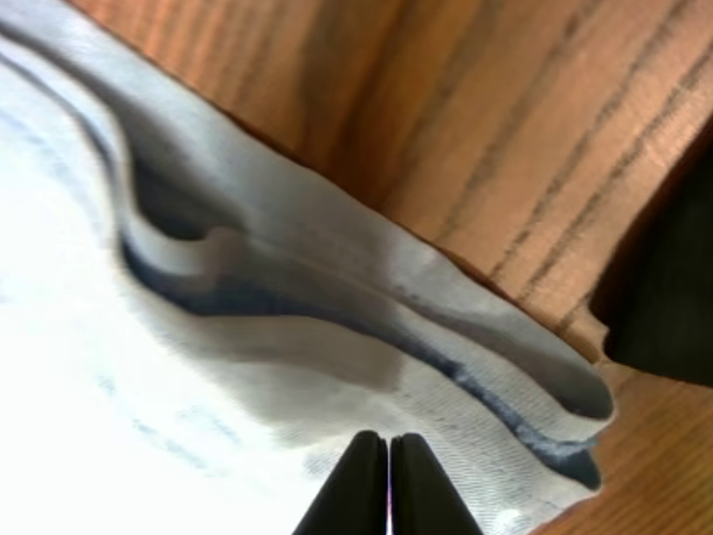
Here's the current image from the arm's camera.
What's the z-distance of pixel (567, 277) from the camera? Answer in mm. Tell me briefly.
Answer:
Around 101 millimeters.
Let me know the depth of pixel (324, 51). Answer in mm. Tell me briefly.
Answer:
85 millimeters.
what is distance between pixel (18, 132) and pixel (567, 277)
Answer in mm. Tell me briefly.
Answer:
Somewhere around 97 millimeters.
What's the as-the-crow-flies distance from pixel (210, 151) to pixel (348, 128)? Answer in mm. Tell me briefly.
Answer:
23 millimeters or so.
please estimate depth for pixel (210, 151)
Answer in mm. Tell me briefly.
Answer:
94 millimeters.
